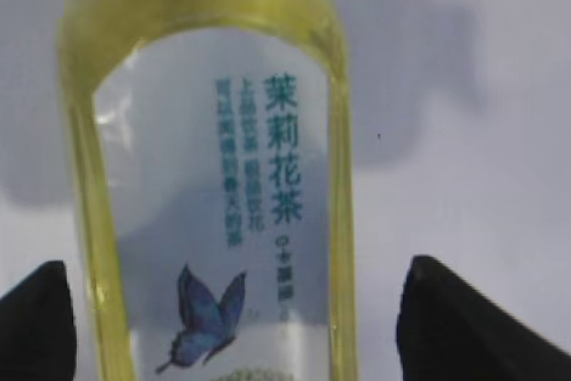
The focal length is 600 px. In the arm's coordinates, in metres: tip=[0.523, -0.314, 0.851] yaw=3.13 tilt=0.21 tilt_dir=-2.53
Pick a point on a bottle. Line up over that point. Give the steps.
Bottle: at (213, 185)
Spot straight below the gripper: (235, 276)
Error right in the picture ≈ -0.005 m
Error up in the picture ≈ 0.022 m
Picture right, in the arm's axes = (cos(yaw), sin(yaw)) = (cos(3.13), sin(3.13)) = (-1.000, 0.012)
Picture up, in the arm's axes = (-sin(yaw), cos(yaw)) = (-0.012, -1.000)
Move = error right × picture right + error up × picture up = -0.005 × (-1.000, 0.012) + 0.022 × (-0.012, -1.000) = (0.005, -0.022) m
Goal = tip + move = (0.523, -0.314) + (0.005, -0.022) = (0.528, -0.336) m
Distance to move = √(0.005² + (-0.022)²) = 0.023 m
Lined up before moving (within 0.02 m)? 0.023 ≥ 0.02, so no
